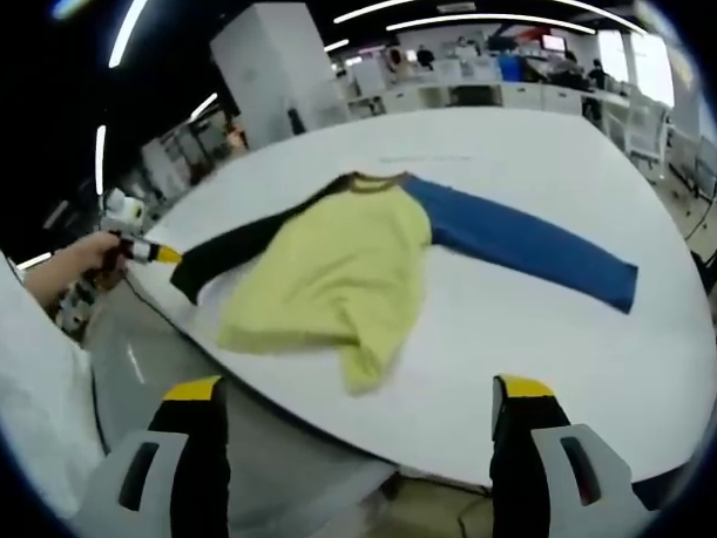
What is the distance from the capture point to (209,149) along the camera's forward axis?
4484 millimetres

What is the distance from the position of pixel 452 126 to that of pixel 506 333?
0.734 m

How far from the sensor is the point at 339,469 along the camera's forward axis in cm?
16.8

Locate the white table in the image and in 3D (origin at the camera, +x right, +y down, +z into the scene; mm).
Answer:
[514,342], at (149, 70, 197)

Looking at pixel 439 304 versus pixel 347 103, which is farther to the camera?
pixel 347 103

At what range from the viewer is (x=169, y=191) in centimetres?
431.1

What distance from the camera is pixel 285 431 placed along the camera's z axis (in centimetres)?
21.5

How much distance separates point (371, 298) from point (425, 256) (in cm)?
9.4

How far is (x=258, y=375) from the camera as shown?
26.3 centimetres

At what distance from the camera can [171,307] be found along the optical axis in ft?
1.458

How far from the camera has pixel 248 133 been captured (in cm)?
291.5

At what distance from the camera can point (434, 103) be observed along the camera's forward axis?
224.2 cm

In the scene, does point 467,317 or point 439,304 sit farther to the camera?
point 439,304

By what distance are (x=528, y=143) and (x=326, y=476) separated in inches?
29.82

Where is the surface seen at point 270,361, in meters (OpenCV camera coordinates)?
(-0.106, 0.112, 0.274)

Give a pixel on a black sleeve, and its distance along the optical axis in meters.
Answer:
(238, 249), 0.435 meters

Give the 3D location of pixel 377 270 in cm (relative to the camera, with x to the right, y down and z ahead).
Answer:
(2.4, 0.1, 32.0)

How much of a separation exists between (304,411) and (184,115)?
20.539 feet

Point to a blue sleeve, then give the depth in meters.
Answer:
[526,243], 0.269 meters

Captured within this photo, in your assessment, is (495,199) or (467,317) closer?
(467,317)
